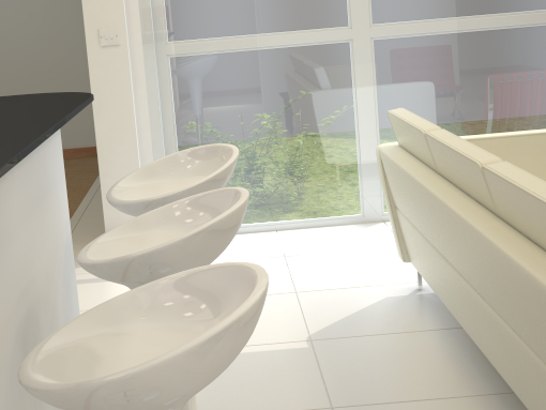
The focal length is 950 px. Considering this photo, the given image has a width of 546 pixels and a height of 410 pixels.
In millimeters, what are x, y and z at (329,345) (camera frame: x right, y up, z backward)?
(237, -596, -4142)

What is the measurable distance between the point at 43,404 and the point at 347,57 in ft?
12.9

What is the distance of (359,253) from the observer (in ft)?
18.2

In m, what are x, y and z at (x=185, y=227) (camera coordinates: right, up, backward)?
(-0.23, -0.06, -2.51)

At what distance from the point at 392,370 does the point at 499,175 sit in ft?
4.12

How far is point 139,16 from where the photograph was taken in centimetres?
580

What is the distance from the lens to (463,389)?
362 cm

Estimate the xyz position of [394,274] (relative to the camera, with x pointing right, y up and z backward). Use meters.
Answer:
(0.64, -0.36, -5.08)

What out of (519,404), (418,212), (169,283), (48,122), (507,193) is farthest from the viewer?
(418,212)

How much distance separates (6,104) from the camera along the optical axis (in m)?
3.10

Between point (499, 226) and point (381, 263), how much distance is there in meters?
2.37

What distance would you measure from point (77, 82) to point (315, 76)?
4.55 m

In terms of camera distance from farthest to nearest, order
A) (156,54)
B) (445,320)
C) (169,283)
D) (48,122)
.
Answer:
1. (156,54)
2. (445,320)
3. (48,122)
4. (169,283)

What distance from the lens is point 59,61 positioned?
9.84 meters

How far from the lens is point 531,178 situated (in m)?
2.71

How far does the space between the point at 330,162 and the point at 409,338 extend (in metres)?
2.17

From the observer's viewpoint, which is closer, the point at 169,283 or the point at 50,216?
the point at 169,283

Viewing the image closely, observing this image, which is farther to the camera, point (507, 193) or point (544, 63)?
point (544, 63)

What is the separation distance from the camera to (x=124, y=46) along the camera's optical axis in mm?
5745

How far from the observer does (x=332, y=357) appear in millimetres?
4006

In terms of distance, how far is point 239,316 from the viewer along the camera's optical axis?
1.50 metres

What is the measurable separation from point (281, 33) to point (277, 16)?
0.11 m

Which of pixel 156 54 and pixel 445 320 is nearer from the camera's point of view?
pixel 445 320
